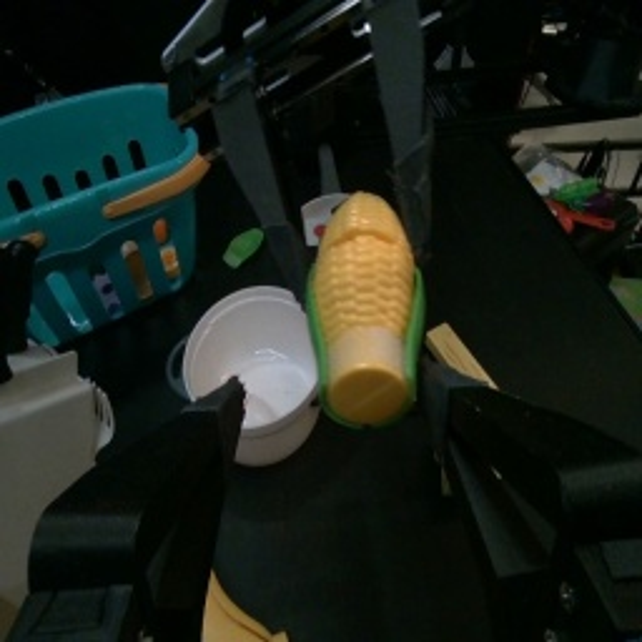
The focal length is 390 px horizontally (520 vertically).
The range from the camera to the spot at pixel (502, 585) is 10 cm.
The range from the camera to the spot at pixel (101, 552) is 7 cm.
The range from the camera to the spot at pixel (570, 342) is 39 cm.
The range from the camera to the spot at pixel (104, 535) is 7 cm.
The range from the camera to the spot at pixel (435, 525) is 29 cm.
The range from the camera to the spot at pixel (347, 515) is 30 cm.
